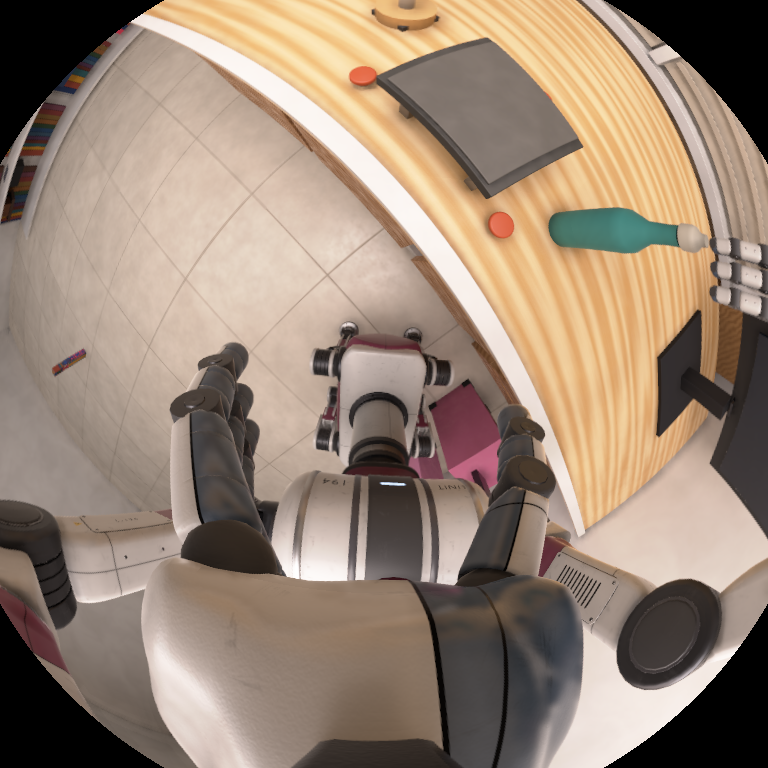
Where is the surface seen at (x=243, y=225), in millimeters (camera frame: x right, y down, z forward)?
(-696, -785, 1030)

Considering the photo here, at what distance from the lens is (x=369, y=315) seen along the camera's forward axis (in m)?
1.275

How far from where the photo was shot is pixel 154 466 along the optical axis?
1.825 meters

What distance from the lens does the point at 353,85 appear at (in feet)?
0.758

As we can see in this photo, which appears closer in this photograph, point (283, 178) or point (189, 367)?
point (283, 178)

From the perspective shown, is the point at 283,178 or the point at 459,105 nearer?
the point at 459,105

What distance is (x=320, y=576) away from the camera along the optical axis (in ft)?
0.828

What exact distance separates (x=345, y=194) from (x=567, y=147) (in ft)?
3.474

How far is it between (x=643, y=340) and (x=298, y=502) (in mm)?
815

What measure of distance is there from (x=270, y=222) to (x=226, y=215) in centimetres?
26.6

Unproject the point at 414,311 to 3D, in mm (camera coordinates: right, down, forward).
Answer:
(150, -355, 1269)

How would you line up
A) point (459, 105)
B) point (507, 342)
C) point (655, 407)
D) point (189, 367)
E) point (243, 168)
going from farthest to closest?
point (189, 367) > point (243, 168) > point (655, 407) > point (507, 342) > point (459, 105)

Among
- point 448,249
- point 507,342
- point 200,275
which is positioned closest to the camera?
point 448,249

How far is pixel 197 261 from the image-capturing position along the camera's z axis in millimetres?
1088

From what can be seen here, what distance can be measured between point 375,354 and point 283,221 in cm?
86.2

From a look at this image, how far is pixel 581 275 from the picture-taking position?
38.1 centimetres

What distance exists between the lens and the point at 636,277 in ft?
1.211

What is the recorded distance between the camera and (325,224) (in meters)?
1.063

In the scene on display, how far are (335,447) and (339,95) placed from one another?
104.5 centimetres

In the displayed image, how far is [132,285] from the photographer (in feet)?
3.575

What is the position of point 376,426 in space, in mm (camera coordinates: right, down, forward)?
(-20, 113, 703)

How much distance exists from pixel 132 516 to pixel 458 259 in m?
0.561

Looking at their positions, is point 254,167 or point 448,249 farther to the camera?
point 254,167
